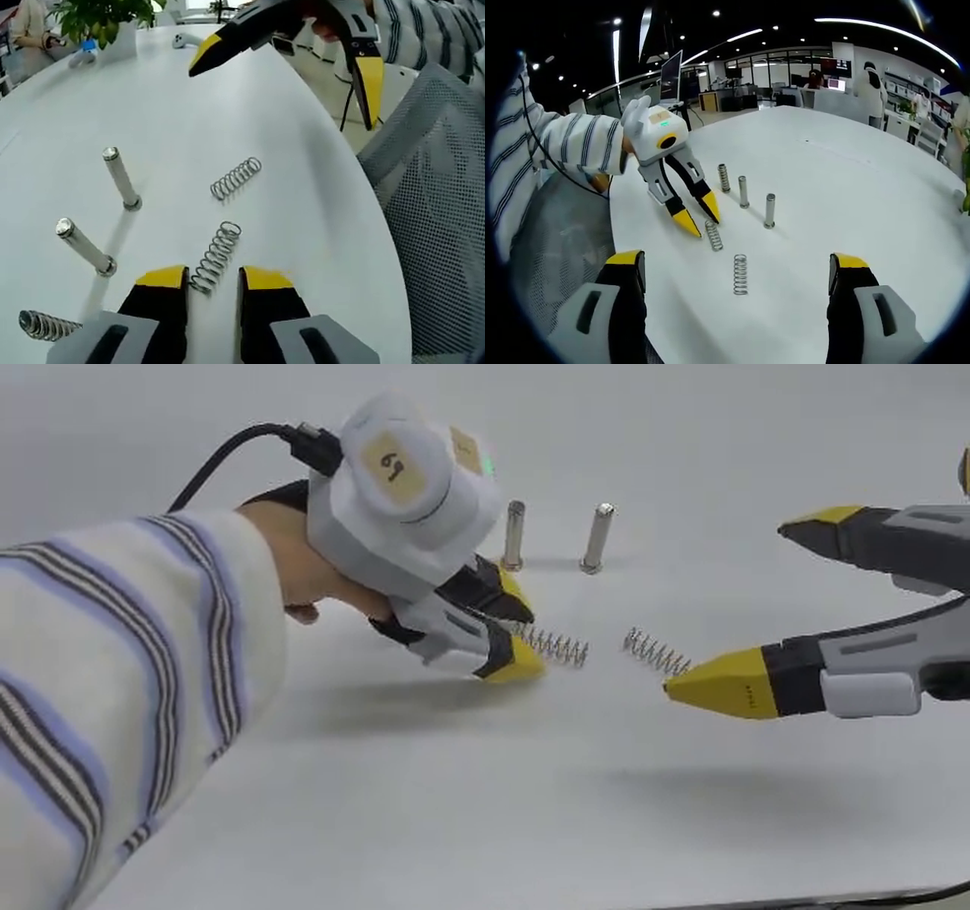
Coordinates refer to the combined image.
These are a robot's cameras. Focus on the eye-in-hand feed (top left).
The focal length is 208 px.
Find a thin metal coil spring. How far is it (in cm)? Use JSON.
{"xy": [216, 256], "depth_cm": 13.6}
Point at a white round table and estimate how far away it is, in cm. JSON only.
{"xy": [324, 212], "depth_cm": 16.1}
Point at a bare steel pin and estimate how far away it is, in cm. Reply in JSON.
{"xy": [85, 246], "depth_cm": 9.6}
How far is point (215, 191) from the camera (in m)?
0.175
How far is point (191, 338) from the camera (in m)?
0.095
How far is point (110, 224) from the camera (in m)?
0.151
